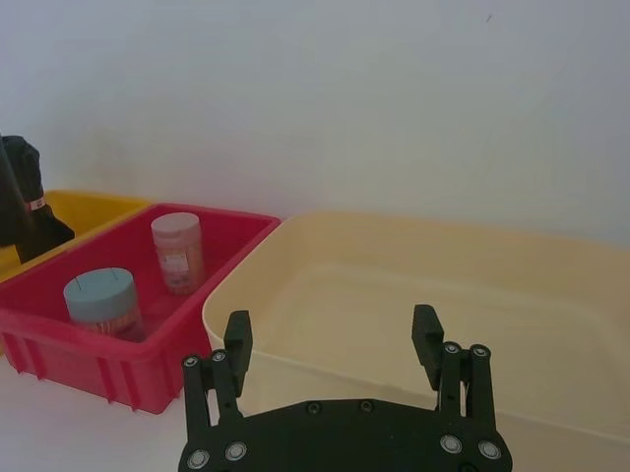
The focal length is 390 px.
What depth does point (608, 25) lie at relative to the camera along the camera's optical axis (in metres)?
0.329

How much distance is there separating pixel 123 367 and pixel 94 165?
1.256 feet

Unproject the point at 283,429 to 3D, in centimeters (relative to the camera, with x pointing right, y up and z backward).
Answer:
(-0.9, -5.4, -10.7)

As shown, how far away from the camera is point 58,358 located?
29.8cm

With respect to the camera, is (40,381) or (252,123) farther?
(252,123)

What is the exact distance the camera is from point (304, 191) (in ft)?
1.566

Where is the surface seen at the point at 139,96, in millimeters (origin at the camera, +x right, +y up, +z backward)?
(-223, 175, -483)

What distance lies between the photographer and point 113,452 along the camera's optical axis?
274 mm

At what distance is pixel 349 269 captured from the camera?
476 millimetres

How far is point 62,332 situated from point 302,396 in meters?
0.187

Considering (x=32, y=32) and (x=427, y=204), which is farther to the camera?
(x=32, y=32)

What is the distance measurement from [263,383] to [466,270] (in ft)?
0.965

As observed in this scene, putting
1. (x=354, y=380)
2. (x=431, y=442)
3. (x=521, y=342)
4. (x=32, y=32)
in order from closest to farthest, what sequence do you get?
(x=431, y=442), (x=354, y=380), (x=521, y=342), (x=32, y=32)

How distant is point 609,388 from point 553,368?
0.134ft

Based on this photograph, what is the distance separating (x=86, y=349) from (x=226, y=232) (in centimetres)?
23.7

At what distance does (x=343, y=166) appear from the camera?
451mm

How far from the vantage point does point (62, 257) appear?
37.4 cm

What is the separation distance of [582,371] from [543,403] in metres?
0.058

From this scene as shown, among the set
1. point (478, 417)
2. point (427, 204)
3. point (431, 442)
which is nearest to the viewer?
point (431, 442)

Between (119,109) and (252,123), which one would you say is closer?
(252,123)

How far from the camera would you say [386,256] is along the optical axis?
46.1 cm

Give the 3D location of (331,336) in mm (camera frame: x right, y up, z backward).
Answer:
(14, -100, -382)

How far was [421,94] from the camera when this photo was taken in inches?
15.51
